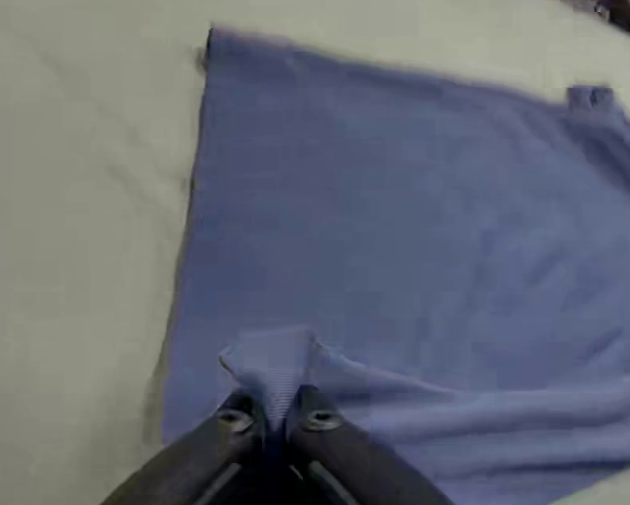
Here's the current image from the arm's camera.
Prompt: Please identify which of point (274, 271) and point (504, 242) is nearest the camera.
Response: point (274, 271)

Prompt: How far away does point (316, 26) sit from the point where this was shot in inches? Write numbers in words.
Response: eighteen inches

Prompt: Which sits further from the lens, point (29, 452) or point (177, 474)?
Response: point (29, 452)

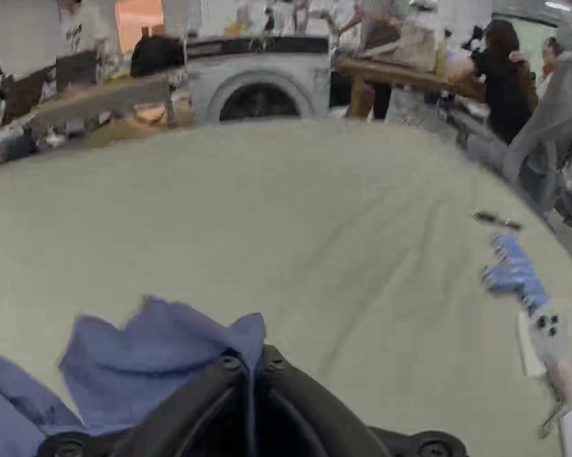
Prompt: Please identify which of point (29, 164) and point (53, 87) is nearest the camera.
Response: point (29, 164)

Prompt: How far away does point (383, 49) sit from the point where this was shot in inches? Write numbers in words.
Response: thirty-six inches

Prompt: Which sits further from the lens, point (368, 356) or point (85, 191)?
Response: point (85, 191)

